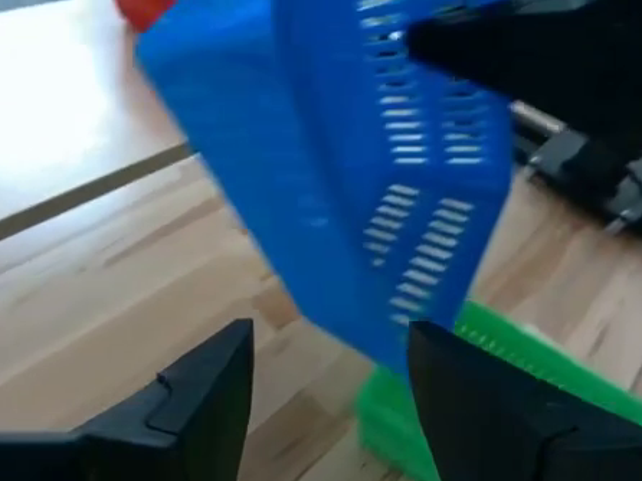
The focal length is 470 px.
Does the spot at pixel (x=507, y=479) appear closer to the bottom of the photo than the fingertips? yes
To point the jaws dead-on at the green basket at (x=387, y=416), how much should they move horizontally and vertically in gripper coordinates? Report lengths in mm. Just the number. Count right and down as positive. (40, 113)
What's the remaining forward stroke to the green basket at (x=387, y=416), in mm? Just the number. 115
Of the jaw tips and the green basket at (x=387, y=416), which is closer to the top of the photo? the jaw tips
